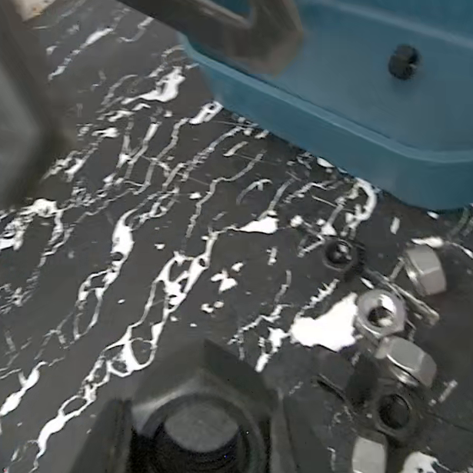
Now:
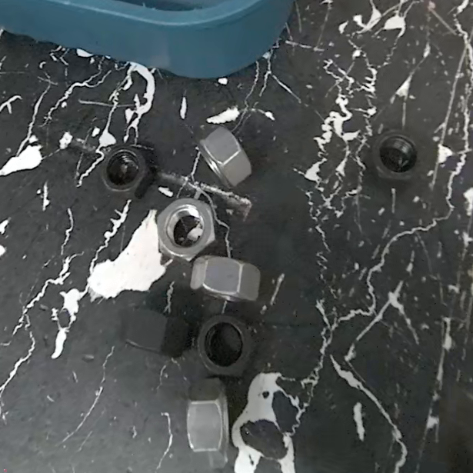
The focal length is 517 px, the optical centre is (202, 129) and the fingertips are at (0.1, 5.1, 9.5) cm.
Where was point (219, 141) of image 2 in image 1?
[421, 257]
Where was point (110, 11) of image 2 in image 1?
[359, 133]
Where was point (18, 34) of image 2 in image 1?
[278, 137]
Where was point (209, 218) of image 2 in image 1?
[401, 313]
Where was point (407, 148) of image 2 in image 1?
out of view
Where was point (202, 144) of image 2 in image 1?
[406, 256]
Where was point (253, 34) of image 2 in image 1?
[467, 185]
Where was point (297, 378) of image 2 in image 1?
[451, 469]
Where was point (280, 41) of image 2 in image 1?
out of view
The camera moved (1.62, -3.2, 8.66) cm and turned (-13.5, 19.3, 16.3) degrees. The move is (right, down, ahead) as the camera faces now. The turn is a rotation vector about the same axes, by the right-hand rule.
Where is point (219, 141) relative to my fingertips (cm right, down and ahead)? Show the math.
Same point in image 1: (421, 257)
Lens distortion: small, but non-square pixels can throw off triangulation
Estimated depth ≈ 21.4 cm
Right of the camera = (x - centre x) × depth / focal length = (219 - 202) × 21.4 / 517 = 0.7 cm
Down from the camera = (y - centre y) × depth / focal length = (141 - 129) × 21.4 / 517 = 0.5 cm
From the fingertips = (right, down, depth) - fingertips = (0.7, 0.5, 21.4) - (0.1, 5.1, 9.5) = (0.6, -4.6, 11.9) cm
Between the fingers? no
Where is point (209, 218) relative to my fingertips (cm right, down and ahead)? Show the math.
Same point in image 1: (401, 313)
Lens distortion: small, but non-square pixels can throw off triangulation
Estimated depth ≈ 21.4 cm
Right of the camera ≈ 0.3 cm
Down from the camera ≈ 3.4 cm
From the fingertips = (right, down, depth) - fingertips = (0.3, 3.4, 21.4) - (0.1, 5.1, 9.5) = (0.2, -1.7, 11.9) cm
Between the fingers? no
